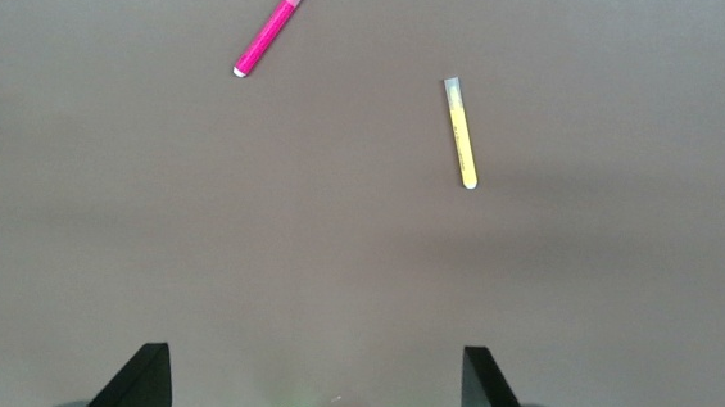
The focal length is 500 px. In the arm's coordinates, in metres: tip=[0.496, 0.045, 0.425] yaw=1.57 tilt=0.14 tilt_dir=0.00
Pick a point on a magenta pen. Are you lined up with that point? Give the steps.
Magenta pen: pixel (275, 25)
Where the gripper would land: (341, 135)
Error right in the image ≈ -0.070 m
Error up in the image ≈ 0.123 m
Image right, in the arm's axes = (cos(yaw), sin(yaw)) = (cos(1.57), sin(1.57)) = (0.001, 1.000)
Image up, in the arm's axes = (-sin(yaw), cos(yaw)) = (-1.000, 0.001)
Move = error right × image right + error up × image up = -0.070 × (0.001, 1.000) + 0.123 × (-1.000, 0.001) = (-0.123, -0.070) m
Goal = tip + move = (0.496, 0.045) + (-0.123, -0.070) = (0.373, -0.025) m
Length of the move = √((-0.123)² + (-0.070)²) = 0.142 m
Lined up (within 0.02 m)? 0.142 ≥ 0.02, so no
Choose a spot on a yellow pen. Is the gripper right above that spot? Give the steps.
Yellow pen: pixel (460, 135)
Where the gripper would land: (341, 135)
Error right in the image ≈ 0.137 m
Error up in the image ≈ -0.001 m
Image right, in the arm's axes = (cos(yaw), sin(yaw)) = (cos(1.57), sin(1.57)) = (0.001, 1.000)
Image up, in the arm's axes = (-sin(yaw), cos(yaw)) = (-1.000, 0.001)
Move = error right × image right + error up × image up = 0.137 × (0.001, 1.000) + (-0.001) × (-1.000, 0.001) = (0.001, 0.137) m
Goal = tip + move = (0.496, 0.045) + (0.001, 0.137) = (0.497, 0.182) m
Length of the move = √(0.001² + 0.137²) = 0.137 m
Lined up (within 0.02 m)? 0.137 ≥ 0.02, so no
